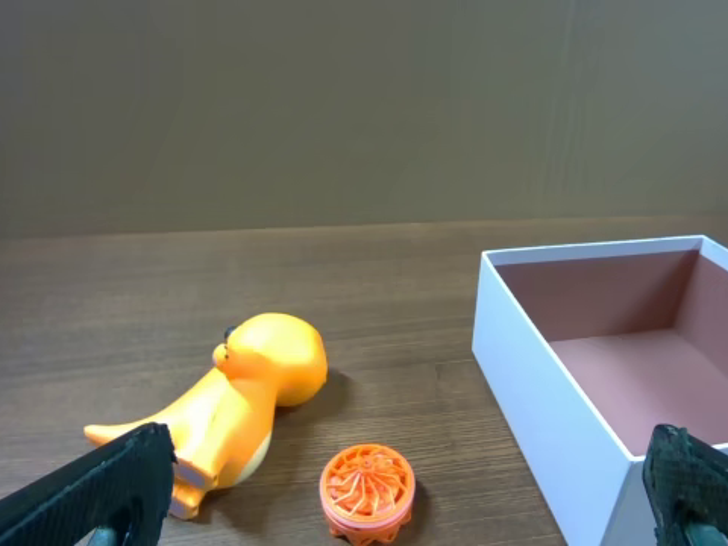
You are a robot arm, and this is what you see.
the box near <642, 334> left/right of gripper: right
the box near <642, 334> distance from lens: 17 in
